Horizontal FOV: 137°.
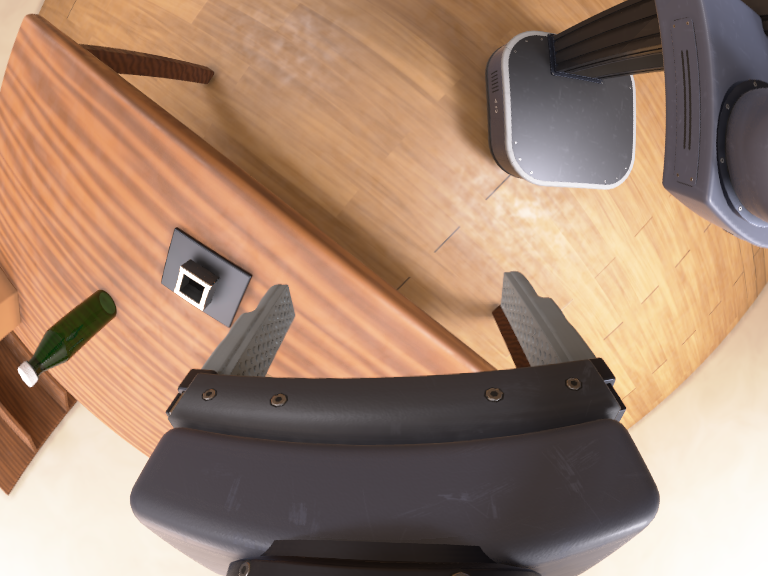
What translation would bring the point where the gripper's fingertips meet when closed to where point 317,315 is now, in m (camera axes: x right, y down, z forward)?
(-0.093, 0.033, 0.251)

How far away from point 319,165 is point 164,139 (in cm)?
81.0

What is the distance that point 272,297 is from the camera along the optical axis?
0.15 metres

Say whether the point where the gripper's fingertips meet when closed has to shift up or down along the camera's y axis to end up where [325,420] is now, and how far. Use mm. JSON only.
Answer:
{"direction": "down", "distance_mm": 25}

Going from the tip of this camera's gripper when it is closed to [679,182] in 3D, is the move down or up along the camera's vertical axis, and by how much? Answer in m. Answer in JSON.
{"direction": "up", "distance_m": 0.119}

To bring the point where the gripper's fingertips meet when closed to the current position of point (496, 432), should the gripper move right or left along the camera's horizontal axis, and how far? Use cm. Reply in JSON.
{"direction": "right", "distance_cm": 1.7}

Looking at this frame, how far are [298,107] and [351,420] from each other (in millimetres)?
1169

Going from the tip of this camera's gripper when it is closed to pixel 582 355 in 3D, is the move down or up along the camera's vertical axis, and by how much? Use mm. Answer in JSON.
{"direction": "down", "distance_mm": 19}

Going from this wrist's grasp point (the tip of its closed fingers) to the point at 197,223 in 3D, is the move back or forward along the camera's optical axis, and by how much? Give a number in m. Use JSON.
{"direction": "forward", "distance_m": 0.197}

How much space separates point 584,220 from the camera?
1.11m

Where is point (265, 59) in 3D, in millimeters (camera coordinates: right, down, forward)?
(-424, -818, 894)

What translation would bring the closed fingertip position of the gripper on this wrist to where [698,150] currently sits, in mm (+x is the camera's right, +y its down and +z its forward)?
(311, -142, 27)

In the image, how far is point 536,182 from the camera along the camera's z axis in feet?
2.73

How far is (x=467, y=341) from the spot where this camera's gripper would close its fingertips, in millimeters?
1308

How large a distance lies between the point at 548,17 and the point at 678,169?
1.05 metres

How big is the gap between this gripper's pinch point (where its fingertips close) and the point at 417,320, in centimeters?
26.1

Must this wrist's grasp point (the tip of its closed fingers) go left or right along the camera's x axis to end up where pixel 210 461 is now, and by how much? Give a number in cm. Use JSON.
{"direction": "left", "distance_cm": 4.2}

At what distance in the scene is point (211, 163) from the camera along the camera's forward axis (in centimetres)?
33.0

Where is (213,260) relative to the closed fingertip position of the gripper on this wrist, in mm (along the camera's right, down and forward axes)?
(-227, -39, 212)

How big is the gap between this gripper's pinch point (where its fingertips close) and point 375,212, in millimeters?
1028
